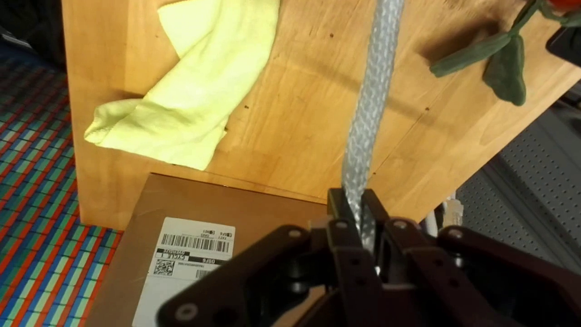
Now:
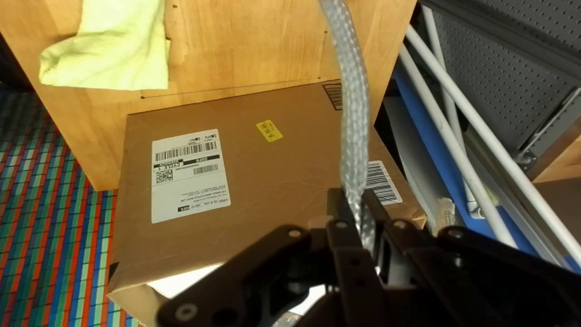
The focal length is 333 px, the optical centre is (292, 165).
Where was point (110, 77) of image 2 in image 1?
[154, 150]
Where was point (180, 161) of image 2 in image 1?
[186, 255]
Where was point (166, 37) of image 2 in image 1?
[225, 128]
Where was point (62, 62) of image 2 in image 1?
[116, 128]
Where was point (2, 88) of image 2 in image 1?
[33, 57]
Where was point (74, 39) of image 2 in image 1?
[136, 105]
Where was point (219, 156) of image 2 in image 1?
hidden
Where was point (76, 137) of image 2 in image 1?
[88, 172]
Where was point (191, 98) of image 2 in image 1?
[220, 180]
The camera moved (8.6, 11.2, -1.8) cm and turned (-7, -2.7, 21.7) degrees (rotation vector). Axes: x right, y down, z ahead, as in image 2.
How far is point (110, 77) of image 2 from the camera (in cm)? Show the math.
In image 1: (154, 150)
Lens distortion: small
Without the rotation = (154, 150) rotated by (7, 2.7, -21.7) degrees = (168, 159)
Disparity in y = 159 - 77 = 82 px
Pixels from centre = 159 - 165 = -6 px
Depth = (focal length · move down - pixels from centre · move ahead) / disparity = (333 · 11.2 - (-6) · (-1.8)) / 82 = (3729.6 - 10.8) / 82 = 3718.8 / 82 = 45.4 cm
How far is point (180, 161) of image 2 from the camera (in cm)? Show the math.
In image 1: (186, 255)
Lens distortion: small
Without the rotation = (186, 255) rotated by (7, 2.7, -21.7) degrees = (237, 241)
Disparity in y = 241 - 161 = 80 px
Pixels from centre = 241 - 165 = 76 px
Depth = (focal length · move down - pixels from centre · move ahead) / disparity = (333 · 11.2 - 76 · (-1.8)) / 80 = (3729.6 - (-136.8)) / 80 = 3866.4 / 80 = 48.3 cm
